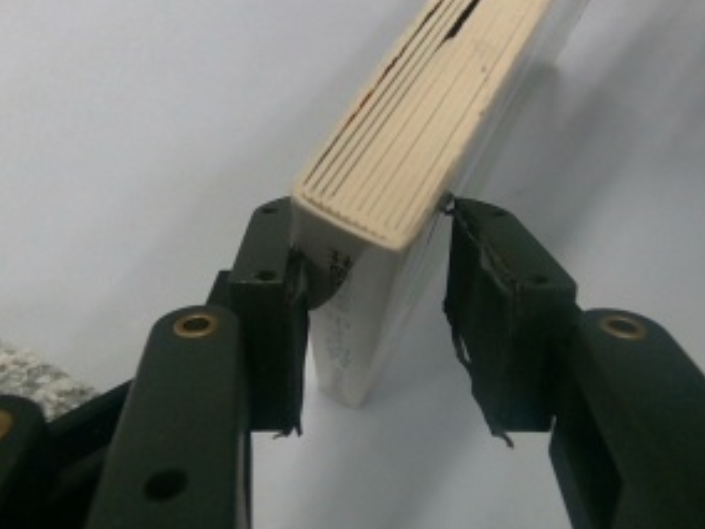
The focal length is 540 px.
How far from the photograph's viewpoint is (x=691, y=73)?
0.238 metres

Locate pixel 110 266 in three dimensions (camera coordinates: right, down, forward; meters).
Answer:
(-0.092, 0.001, 0.204)

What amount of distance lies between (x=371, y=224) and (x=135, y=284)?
147 millimetres

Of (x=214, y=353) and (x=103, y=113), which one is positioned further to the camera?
(x=103, y=113)

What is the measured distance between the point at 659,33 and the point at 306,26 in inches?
6.49

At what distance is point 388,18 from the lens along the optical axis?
254 millimetres

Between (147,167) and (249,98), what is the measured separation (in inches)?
2.11

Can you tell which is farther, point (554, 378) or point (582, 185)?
point (582, 185)

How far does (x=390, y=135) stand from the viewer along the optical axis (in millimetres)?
88

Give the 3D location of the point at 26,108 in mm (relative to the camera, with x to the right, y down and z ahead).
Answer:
(-146, -70, 236)

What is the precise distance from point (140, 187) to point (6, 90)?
0.089m

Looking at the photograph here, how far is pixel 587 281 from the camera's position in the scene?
199 millimetres

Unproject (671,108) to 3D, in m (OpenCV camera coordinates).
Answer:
(0.137, -0.067, 0.230)

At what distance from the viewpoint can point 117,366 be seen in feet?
0.617

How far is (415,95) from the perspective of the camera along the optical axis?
9.2 centimetres

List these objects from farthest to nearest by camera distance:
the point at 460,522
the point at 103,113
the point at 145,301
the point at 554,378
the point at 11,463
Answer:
the point at 103,113 > the point at 145,301 > the point at 460,522 > the point at 554,378 > the point at 11,463

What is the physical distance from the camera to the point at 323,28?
0.253 m

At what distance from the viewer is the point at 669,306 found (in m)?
0.194

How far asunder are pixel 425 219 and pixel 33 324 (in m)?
0.172

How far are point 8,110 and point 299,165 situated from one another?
136mm

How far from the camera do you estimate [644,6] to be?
0.839 feet

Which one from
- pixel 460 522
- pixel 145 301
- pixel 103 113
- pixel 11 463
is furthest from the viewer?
pixel 103 113

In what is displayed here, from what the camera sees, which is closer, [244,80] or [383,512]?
[383,512]
